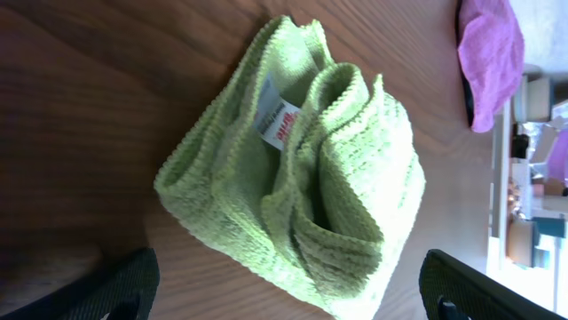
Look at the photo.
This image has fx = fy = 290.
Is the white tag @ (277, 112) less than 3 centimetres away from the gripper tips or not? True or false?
False.

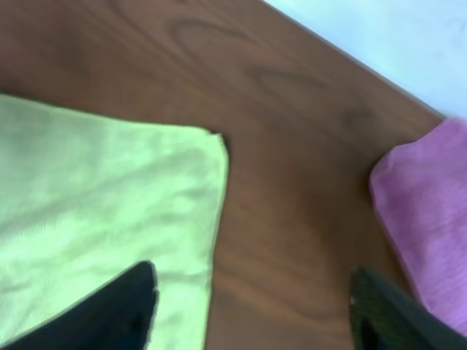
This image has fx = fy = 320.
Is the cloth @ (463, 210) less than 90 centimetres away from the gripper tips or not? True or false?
True.

